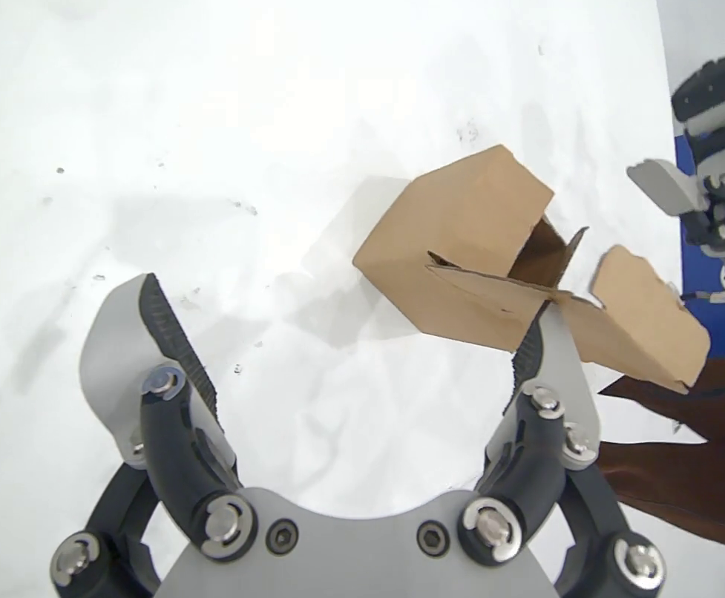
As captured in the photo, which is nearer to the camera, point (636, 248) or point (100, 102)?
point (100, 102)

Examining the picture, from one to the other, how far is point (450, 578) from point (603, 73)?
1.661 feet

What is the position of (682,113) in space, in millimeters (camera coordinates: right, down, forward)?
(256, -148, 267)

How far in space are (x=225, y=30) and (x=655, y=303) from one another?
0.806 feet

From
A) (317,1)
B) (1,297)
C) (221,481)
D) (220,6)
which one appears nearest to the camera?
(221,481)

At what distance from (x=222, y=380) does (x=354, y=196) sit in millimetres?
140

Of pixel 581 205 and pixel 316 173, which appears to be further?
pixel 581 205

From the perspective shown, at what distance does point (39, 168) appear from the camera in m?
0.151

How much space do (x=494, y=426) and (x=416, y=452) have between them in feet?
0.285

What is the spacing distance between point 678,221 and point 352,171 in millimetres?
516

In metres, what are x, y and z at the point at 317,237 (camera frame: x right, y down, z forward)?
(-0.028, -0.039, 0.223)

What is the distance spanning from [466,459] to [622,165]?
376mm

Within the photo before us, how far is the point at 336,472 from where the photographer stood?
24.1 centimetres

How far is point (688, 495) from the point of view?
2.322 ft

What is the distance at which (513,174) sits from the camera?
0.180m

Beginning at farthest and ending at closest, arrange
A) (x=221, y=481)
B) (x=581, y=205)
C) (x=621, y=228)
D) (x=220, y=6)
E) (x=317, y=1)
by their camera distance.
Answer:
(x=621, y=228), (x=581, y=205), (x=317, y=1), (x=220, y=6), (x=221, y=481)

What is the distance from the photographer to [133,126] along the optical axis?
169mm

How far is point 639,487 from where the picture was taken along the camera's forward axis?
2.620ft

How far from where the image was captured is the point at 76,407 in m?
0.165

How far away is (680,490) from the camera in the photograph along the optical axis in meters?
0.722

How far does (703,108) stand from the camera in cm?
25.2

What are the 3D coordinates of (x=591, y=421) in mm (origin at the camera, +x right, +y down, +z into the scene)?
(53, 29, 83)

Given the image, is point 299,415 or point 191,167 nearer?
point 191,167
